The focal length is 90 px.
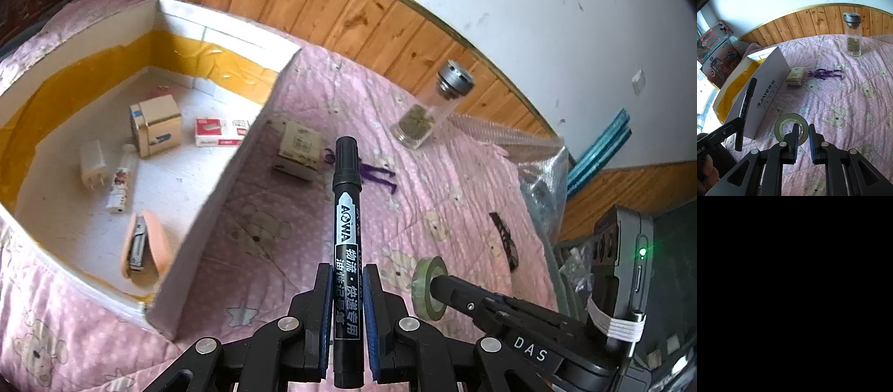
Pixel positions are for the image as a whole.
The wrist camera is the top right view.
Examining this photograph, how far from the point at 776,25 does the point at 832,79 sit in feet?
2.005

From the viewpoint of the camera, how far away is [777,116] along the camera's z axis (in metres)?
0.271

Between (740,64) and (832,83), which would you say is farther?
(740,64)

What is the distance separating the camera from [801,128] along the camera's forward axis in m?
0.121

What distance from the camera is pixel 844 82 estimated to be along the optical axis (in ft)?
0.819

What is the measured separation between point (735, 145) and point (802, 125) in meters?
0.118

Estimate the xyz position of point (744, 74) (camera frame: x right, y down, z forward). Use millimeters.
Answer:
(-255, -118, 409)

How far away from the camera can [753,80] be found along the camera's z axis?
16.3 cm

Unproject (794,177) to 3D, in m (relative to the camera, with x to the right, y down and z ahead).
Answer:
(-0.006, 0.186, 0.158)

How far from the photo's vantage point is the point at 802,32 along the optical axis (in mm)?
529

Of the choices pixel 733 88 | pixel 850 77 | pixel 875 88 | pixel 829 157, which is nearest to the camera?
pixel 829 157

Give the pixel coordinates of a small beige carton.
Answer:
(796, 75)

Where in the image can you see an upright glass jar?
[853, 38]

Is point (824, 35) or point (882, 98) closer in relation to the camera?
point (882, 98)

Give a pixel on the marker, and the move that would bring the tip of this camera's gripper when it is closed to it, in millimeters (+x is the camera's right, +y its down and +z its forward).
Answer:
(747, 98), offset (-95, -43, 20)

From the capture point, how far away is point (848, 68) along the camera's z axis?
0.273 metres

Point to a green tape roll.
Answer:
[785,120]

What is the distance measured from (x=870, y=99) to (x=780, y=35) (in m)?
0.720

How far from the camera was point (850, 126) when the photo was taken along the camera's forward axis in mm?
180

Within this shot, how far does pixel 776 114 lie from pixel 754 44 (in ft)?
2.550

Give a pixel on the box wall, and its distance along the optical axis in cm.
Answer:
[768, 90], 29.1 cm

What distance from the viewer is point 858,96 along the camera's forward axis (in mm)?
209
